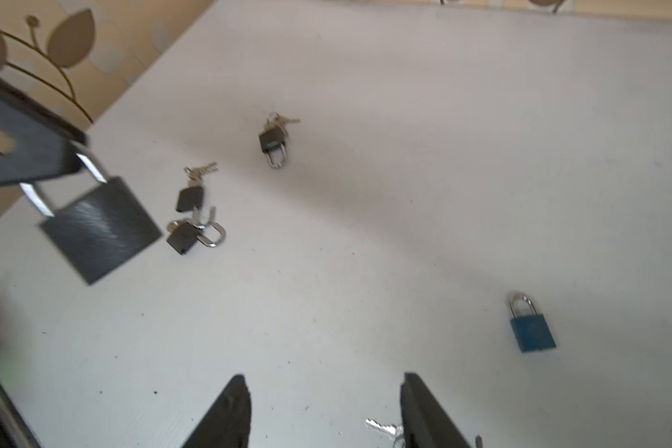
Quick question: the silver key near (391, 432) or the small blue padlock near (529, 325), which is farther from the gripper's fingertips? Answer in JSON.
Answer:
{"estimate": "small blue padlock"}
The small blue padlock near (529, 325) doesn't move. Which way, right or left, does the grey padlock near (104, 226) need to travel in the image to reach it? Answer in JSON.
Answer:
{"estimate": "right"}
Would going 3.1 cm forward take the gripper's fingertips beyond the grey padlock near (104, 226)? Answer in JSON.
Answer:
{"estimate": false}
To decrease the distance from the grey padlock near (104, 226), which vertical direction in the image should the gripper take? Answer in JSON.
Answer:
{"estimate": "up"}
